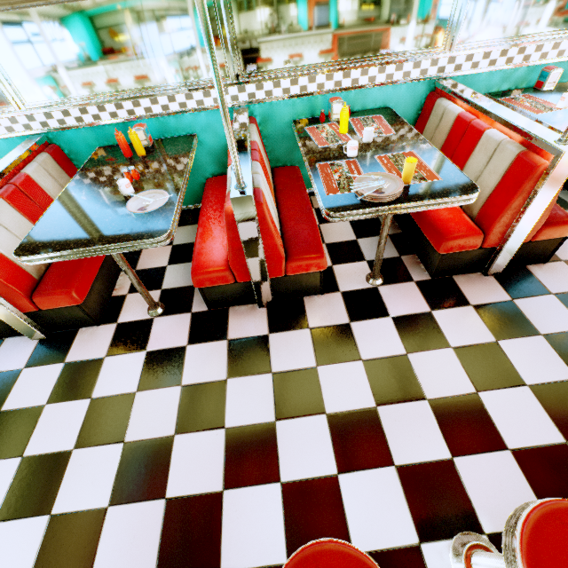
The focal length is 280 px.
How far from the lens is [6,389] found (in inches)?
86.2

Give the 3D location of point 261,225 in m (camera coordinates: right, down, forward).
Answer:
(-0.15, -0.39, 1.91)

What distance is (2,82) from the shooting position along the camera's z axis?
2471 millimetres

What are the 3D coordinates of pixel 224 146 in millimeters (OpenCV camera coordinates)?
(-643, -1472, 3049)

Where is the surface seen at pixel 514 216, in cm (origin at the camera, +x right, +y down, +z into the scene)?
(168, -50, 208)

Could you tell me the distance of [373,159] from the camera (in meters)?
2.20

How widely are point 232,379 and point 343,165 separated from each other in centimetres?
181

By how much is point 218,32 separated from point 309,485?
3.43 metres

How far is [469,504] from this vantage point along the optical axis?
1.50 m

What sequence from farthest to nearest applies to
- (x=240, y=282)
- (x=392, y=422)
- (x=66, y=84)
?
1. (x=66, y=84)
2. (x=240, y=282)
3. (x=392, y=422)

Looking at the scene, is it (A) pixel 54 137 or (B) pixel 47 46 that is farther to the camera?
(A) pixel 54 137

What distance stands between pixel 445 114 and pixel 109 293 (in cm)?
356

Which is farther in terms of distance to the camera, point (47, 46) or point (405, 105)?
point (405, 105)

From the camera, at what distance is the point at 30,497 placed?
5.57 feet

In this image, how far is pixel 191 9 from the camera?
2.28 m

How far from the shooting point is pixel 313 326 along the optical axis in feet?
7.59

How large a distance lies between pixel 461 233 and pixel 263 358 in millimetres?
1822

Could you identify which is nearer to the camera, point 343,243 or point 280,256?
point 280,256

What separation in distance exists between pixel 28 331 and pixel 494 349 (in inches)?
145

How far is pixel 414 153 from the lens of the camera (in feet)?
7.22

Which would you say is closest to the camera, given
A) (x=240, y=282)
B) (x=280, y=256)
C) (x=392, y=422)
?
(x=392, y=422)

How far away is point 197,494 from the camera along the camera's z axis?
1.63 m

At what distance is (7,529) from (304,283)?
2363mm
